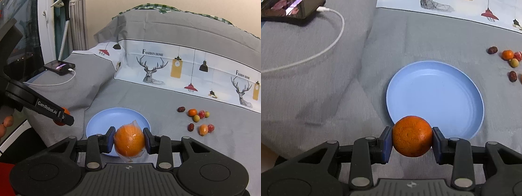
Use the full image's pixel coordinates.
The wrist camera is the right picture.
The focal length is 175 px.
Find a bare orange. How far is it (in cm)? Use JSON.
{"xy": [412, 136], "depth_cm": 12.9}
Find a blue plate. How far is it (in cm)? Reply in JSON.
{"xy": [435, 93], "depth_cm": 36.9}
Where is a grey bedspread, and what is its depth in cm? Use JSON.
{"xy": [430, 37], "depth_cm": 48.2}
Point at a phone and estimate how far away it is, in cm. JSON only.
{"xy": [289, 10], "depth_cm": 22.1}
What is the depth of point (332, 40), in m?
0.25
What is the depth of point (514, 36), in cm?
55.9
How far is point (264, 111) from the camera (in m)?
0.15
